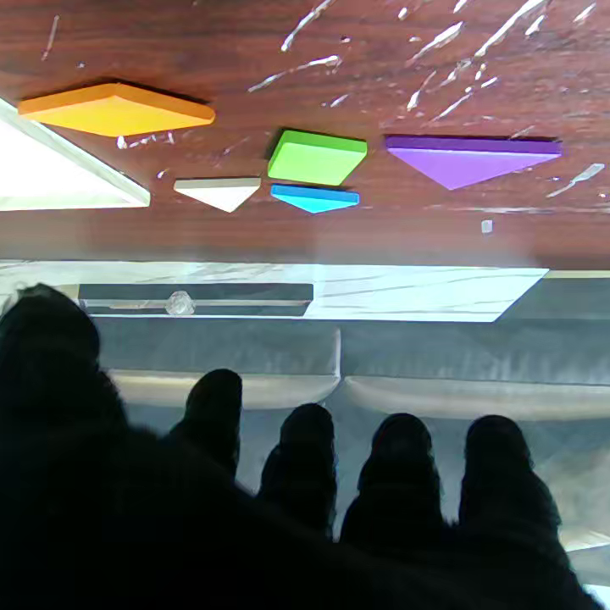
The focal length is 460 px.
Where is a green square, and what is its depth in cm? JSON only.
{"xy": [315, 158], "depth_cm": 26.5}
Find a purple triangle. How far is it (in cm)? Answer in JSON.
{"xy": [457, 162], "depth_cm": 26.2}
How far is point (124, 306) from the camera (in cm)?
72.1
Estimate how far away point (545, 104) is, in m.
0.209
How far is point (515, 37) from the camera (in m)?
0.169
